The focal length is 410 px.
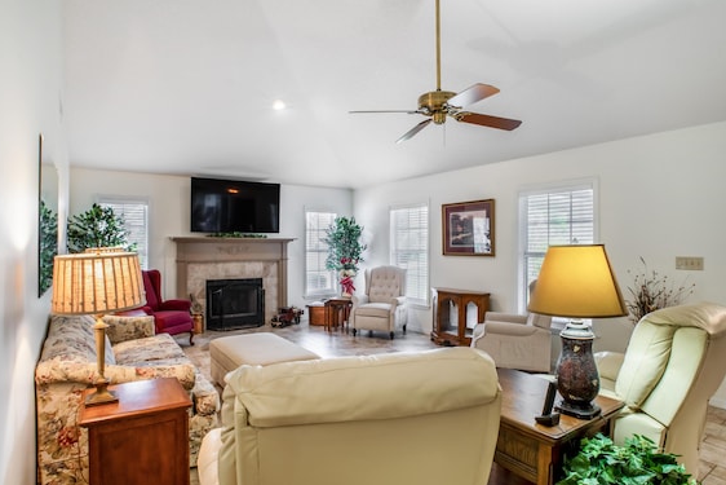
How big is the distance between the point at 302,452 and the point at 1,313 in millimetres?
1129

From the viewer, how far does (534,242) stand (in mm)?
5020

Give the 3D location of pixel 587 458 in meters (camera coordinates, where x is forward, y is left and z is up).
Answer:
(1.58, -0.87, -0.84)

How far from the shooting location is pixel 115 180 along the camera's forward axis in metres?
5.90

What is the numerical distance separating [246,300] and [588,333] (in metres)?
5.94

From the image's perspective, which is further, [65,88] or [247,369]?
[65,88]

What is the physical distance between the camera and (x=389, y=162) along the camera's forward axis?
6332 millimetres

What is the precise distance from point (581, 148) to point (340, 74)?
278cm

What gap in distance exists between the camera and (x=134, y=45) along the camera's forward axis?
3.86 m

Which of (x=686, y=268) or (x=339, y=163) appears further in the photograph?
(x=339, y=163)

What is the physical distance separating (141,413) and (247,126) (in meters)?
4.42

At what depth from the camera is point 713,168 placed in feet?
12.0

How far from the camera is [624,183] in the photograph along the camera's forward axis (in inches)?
166

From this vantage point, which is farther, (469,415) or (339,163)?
(339,163)

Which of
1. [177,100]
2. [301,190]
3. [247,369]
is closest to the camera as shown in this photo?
[247,369]

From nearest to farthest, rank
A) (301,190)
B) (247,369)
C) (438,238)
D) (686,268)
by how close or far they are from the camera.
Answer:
1. (247,369)
2. (686,268)
3. (438,238)
4. (301,190)

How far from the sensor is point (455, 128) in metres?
5.03

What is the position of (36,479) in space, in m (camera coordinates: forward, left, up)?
(2.10, 1.74, -1.26)

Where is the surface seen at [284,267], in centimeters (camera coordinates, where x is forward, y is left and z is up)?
(724, 141, -45)

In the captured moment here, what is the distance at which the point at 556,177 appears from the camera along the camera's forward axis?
188 inches

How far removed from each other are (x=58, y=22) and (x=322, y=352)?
420 cm

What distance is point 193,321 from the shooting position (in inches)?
225

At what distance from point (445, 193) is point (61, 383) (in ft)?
16.8
